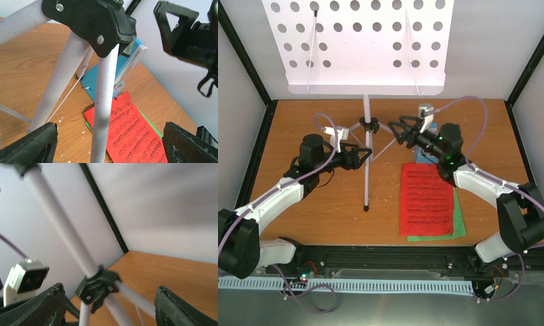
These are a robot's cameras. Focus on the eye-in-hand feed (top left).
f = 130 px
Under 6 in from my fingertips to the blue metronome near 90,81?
no

